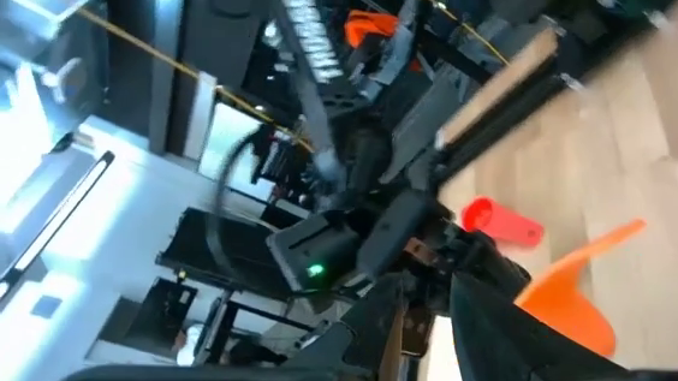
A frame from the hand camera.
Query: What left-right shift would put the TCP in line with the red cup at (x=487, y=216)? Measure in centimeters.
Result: right by 12.4 cm
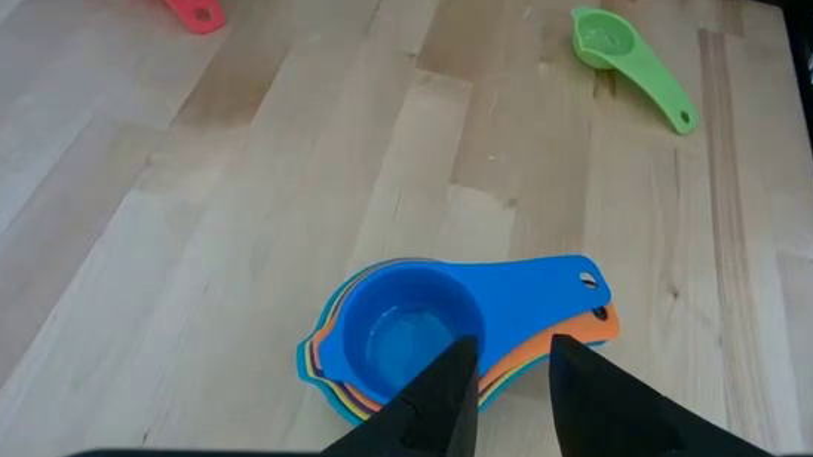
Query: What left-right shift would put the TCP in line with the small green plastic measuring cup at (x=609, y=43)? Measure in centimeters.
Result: right by 10.4 cm
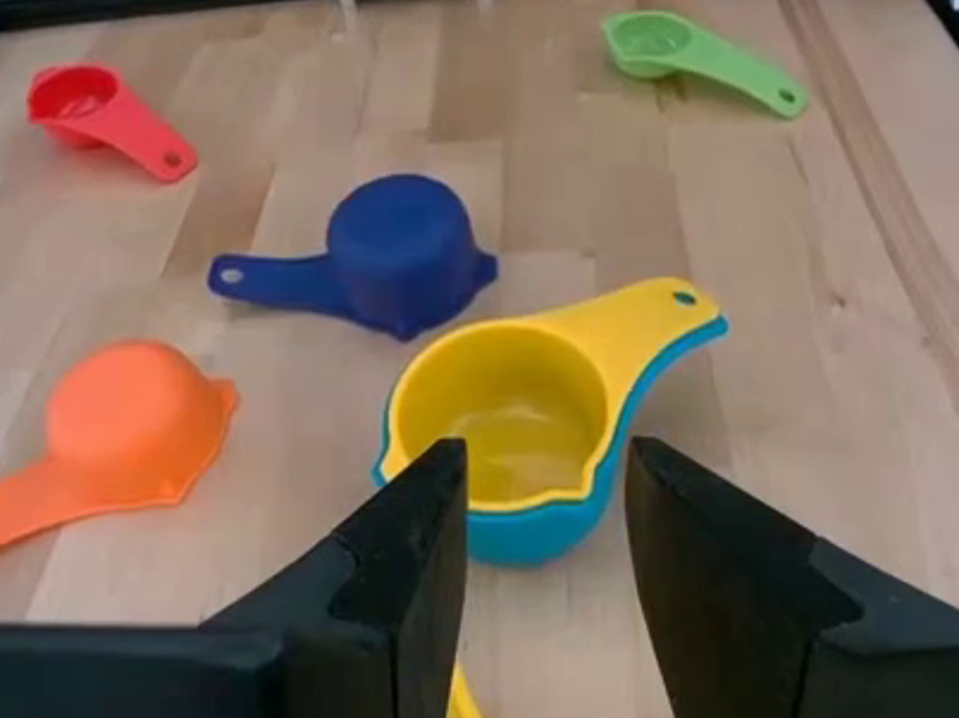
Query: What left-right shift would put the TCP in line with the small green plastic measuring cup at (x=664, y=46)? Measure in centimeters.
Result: right by 10.8 cm
